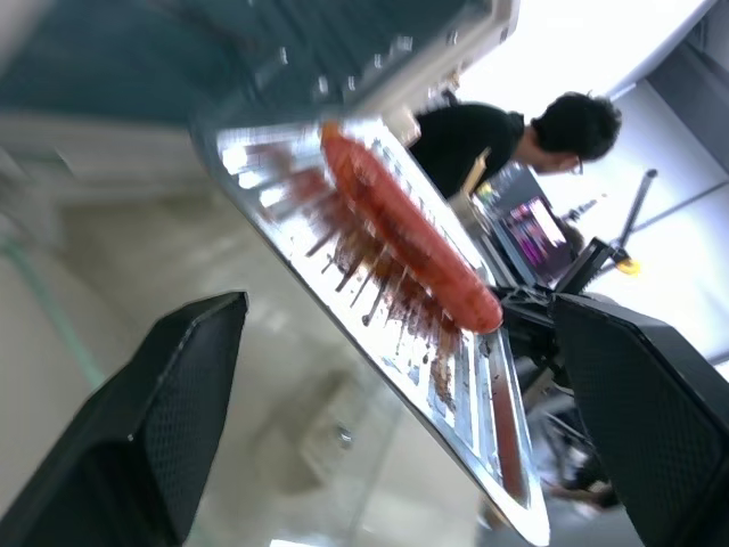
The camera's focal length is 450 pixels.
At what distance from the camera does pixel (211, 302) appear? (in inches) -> 3.4 inches
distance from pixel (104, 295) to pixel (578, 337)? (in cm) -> 14.7 centimetres
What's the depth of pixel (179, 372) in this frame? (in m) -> 0.067 metres
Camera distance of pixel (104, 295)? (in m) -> 0.153 metres
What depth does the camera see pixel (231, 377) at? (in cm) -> 9.5 centimetres
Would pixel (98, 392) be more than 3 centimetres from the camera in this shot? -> yes
